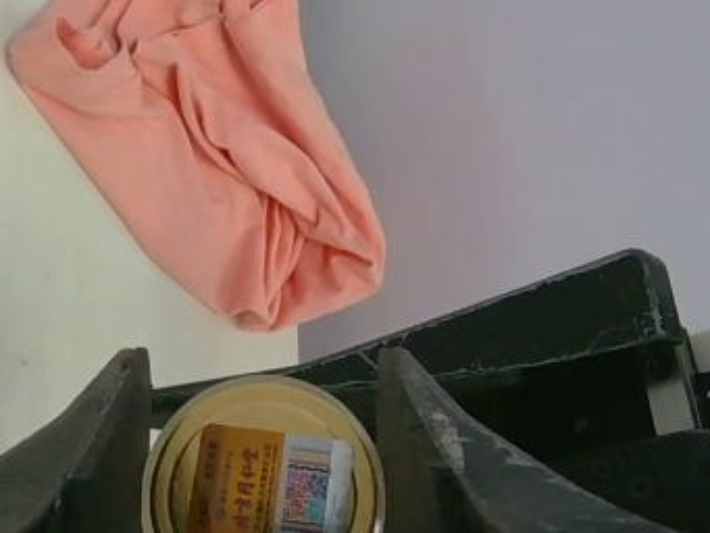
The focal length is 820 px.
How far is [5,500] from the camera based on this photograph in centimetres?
7.4

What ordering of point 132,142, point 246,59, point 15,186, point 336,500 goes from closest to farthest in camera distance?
point 336,500 < point 15,186 < point 132,142 < point 246,59

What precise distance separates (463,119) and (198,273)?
1.013 feet

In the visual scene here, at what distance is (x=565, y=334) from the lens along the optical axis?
17.9cm

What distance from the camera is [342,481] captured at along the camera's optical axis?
0.421 ft

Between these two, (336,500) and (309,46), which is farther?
(309,46)

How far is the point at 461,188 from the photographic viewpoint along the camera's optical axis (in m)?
0.734

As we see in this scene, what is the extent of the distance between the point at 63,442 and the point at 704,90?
67.2 centimetres

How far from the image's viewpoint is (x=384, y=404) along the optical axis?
0.118 m

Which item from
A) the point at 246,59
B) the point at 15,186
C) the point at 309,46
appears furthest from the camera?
the point at 309,46

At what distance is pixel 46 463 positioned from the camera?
8.6cm

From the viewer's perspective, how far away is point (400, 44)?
2.561ft

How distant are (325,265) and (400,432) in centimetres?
53.2

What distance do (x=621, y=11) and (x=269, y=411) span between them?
2.173 ft

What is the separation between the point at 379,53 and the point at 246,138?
0.267 metres

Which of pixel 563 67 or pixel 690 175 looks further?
pixel 563 67

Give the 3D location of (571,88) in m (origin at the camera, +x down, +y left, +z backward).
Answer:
(-0.152, -0.183, -0.710)

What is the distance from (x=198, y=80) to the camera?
1.747ft

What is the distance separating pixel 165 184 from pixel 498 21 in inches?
14.82

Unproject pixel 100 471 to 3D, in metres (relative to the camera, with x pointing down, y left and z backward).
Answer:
(0.024, 0.029, -0.092)

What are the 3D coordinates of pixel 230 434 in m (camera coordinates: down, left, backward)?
(0.027, 0.020, -0.130)

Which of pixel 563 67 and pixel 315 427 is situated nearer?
pixel 315 427

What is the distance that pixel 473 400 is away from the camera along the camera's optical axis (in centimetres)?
20.3
